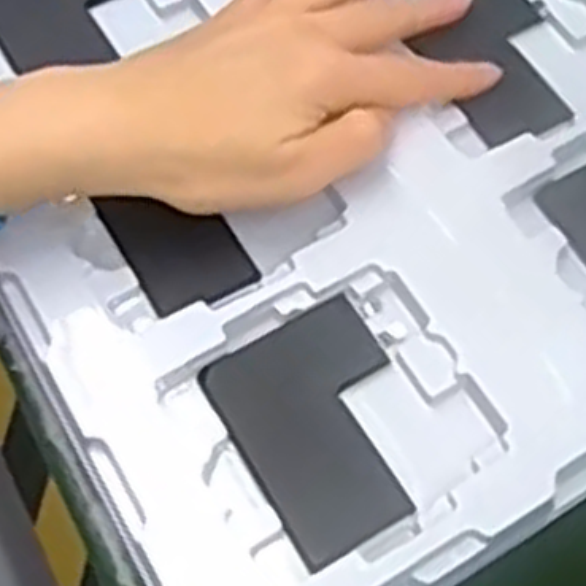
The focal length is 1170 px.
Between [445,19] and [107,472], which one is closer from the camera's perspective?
[107,472]

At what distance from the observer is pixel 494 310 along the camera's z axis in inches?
15.90

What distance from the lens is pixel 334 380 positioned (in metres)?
0.399

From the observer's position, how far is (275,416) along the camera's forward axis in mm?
393

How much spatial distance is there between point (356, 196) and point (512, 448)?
0.351 feet

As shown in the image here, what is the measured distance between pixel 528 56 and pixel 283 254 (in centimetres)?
13.5

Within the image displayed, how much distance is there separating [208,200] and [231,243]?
23mm

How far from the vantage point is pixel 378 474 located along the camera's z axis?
0.381m

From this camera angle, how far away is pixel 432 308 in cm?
40.3

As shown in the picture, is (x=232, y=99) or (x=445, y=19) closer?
(x=232, y=99)

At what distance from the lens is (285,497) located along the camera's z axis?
37.9 cm

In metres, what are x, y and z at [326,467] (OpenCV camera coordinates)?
(0.011, 0.056, 0.384)

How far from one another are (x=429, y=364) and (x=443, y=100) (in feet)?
0.353

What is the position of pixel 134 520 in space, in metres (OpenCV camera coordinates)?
(-0.047, 0.068, 0.368)

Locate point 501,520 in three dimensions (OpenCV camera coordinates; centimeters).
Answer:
(6.4, 7.0, 36.5)

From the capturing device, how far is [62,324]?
402mm

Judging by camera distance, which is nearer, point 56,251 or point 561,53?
point 56,251

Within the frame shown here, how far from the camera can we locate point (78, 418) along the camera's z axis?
1.266 ft

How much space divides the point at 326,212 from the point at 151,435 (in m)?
0.099

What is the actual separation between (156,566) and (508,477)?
11.1 cm

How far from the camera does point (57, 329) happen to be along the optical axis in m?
0.401
